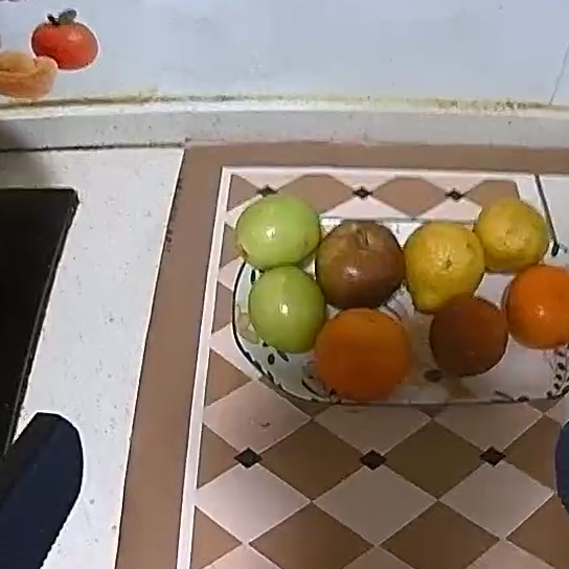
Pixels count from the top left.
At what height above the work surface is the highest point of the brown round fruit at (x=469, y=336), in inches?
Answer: around 2.3 inches
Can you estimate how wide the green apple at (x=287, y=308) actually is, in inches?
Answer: around 2.1 inches
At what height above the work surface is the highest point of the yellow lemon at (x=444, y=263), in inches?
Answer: around 2.7 inches
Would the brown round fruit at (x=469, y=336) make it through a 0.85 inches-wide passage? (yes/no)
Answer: no
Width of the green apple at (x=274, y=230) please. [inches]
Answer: around 2.4 inches
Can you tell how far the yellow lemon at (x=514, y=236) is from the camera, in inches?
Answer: around 17.8 inches
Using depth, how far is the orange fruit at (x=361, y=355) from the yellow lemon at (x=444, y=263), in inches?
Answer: around 3.6 inches
